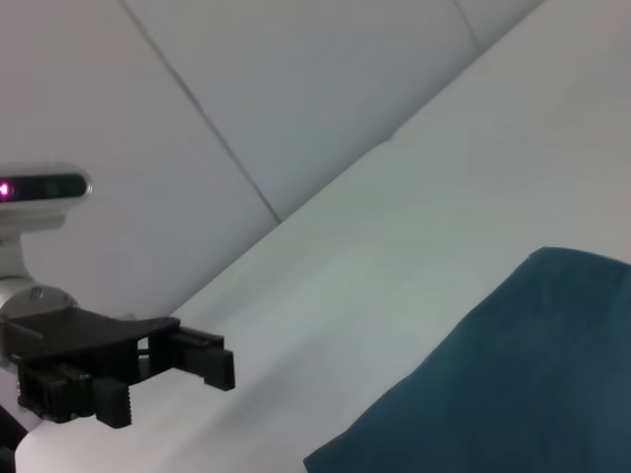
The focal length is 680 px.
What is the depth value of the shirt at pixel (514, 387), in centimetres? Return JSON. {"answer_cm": 39.8}
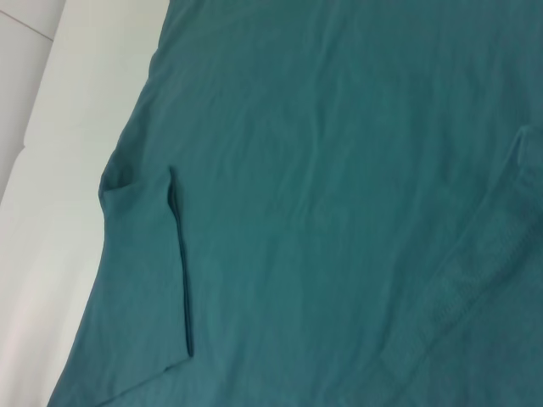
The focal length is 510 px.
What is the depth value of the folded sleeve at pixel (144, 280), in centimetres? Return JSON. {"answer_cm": 44.7}
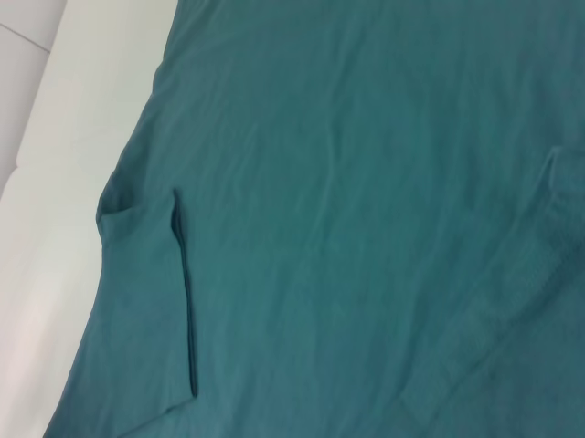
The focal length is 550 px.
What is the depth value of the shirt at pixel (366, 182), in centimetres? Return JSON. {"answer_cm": 33.4}
